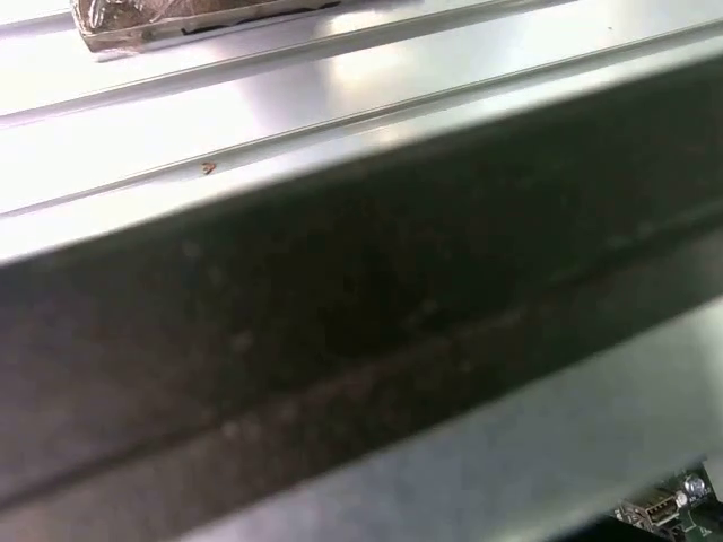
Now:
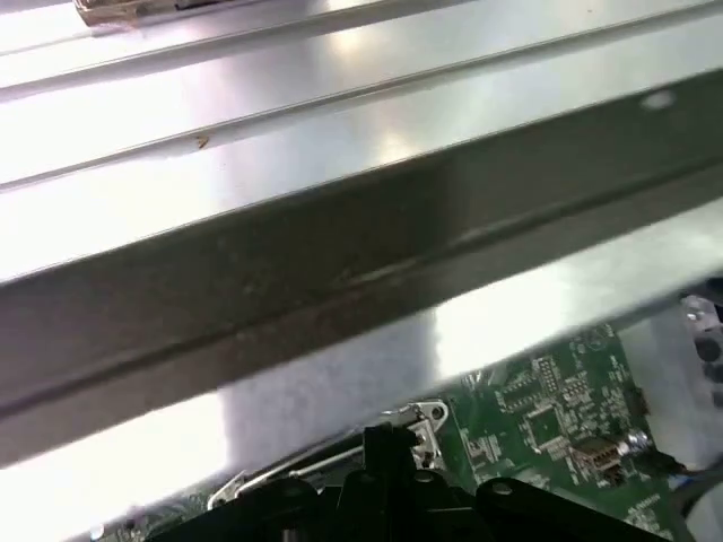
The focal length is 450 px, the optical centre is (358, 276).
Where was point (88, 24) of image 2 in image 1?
[92, 50]
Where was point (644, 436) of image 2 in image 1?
[702, 484]
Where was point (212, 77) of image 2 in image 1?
[218, 101]
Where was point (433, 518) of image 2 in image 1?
on the gripper
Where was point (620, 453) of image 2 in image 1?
[679, 505]
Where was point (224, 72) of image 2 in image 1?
[230, 96]
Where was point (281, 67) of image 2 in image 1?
[290, 89]
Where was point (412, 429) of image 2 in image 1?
hidden
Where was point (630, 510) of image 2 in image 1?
out of view
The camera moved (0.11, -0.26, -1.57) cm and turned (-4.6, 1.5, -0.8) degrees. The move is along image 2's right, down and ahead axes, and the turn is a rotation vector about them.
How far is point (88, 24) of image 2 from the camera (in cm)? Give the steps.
Match in image 1: (92, 50)
Lens distortion: small
Without the rotation = (92, 50) rotated by (4.6, -1.5, 0.8) degrees = (67, -6)
Disparity in y = -6 - 24 = -30 px
Pixels from centre = -6 - 276 = -282 px
Depth = (focal length * move down - pixels from centre * move ahead) / disparity = (450 * (-0.26) - (-282) * (-1.57)) / (-30) = (-117 - 442.74) / (-30) = -559.74 / (-30) = 18.7 cm
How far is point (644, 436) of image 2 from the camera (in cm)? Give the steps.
Match in image 1: (702, 484)
Lens distortion: small
Without the rotation = (702, 484) rotated by (4.6, -1.5, 0.8) degrees = (670, 443)
Disparity in x = 670 - 644 = 26 px
Pixels from centre = 670 - 358 = 312 px
Depth = (focal length * move right - pixels from centre * move ahead) / disparity = (450 * 0.11 - 312 * (-1.57)) / 26 = (49.5 - (-489.84)) / 26 = 539.34 / 26 = 20.7 cm
